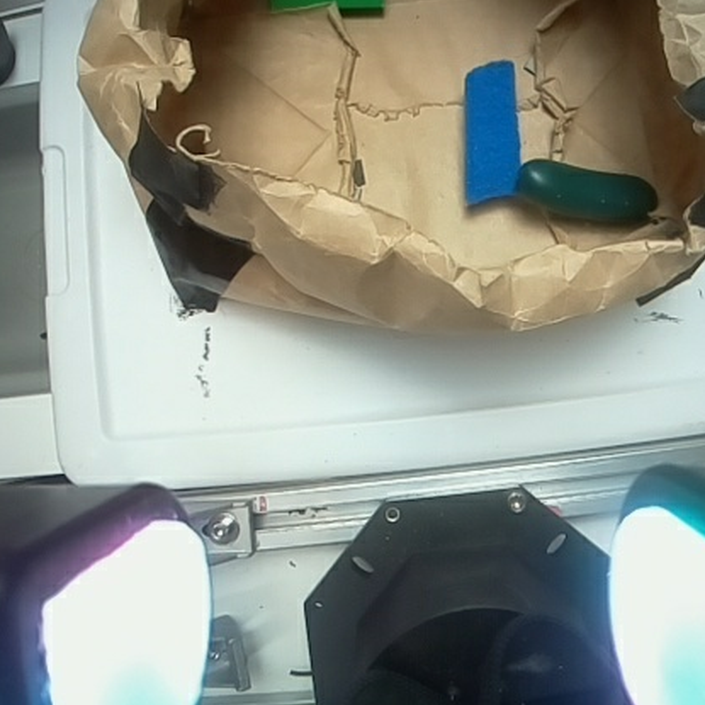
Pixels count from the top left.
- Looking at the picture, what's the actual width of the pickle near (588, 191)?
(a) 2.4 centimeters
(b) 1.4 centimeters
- a
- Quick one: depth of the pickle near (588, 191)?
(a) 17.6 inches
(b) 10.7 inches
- b
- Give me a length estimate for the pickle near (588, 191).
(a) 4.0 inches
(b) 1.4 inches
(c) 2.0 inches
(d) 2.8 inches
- d
